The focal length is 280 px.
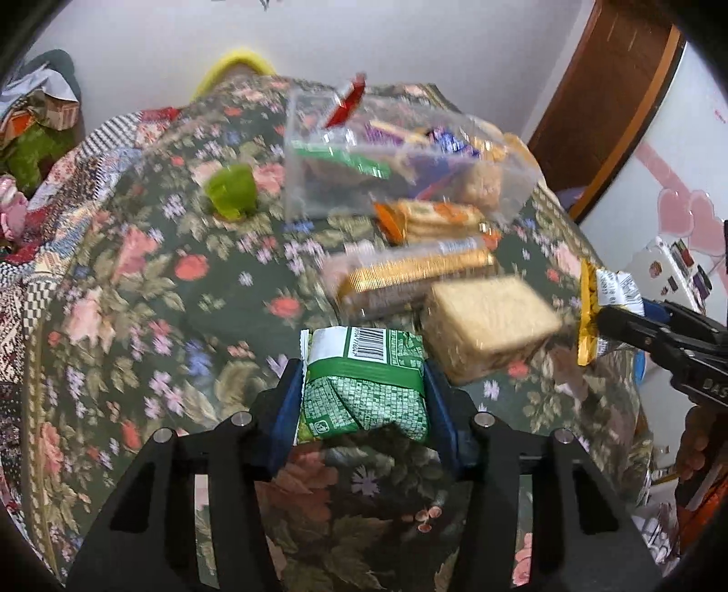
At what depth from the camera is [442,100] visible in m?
0.545

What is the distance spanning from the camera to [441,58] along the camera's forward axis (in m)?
1.124

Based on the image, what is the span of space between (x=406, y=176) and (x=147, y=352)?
0.232 metres

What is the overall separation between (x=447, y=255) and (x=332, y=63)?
1427 mm

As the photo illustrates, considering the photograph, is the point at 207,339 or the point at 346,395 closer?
the point at 346,395

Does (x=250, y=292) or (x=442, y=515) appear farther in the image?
(x=250, y=292)

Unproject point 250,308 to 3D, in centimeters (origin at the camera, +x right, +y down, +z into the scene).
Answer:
(-7.6, 0.9, 17.5)

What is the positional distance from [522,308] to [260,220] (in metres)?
0.218

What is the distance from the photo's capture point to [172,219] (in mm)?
207

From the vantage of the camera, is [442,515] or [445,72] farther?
[445,72]

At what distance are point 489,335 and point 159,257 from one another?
0.804ft

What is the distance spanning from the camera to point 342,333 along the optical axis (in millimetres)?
116

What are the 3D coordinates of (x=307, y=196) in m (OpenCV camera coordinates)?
(-0.046, -0.078, 0.211)

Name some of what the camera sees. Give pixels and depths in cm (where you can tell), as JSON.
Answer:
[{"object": "green snack packet", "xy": [364, 387], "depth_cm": 9.7}, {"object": "wooden door", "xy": [605, 104]}]

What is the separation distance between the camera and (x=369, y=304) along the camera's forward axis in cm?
16.0

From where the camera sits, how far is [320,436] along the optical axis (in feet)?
0.310

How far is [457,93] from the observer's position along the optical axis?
4.458ft

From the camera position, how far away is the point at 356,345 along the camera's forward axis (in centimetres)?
11.0
